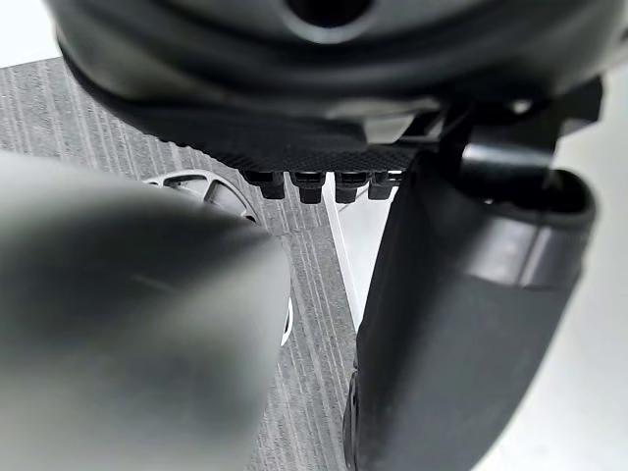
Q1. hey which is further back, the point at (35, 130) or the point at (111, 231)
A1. The point at (35, 130).

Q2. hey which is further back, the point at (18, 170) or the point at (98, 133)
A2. The point at (98, 133).

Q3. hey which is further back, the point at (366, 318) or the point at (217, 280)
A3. The point at (217, 280).

